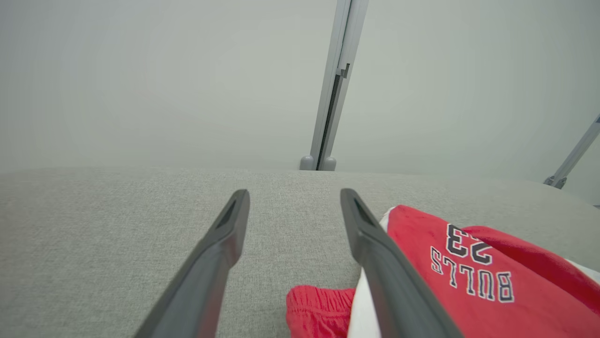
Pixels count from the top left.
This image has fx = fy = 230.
What's the depth of the surface at (339, 175) in this frame?
Answer: 37.8 centimetres
What's the depth of the surface at (334, 220) in this frame?
Answer: 26.6 centimetres
What's the depth of the surface at (350, 196) in this frame?
Answer: 9.6 centimetres
What's the depth of the surface at (329, 262) in this frame?
Answer: 21.1 centimetres
What's the depth of the surface at (301, 59) in this frame?
Answer: 56.3 centimetres
What's the depth of the surface at (237, 204) in this frame?
Answer: 9.4 centimetres
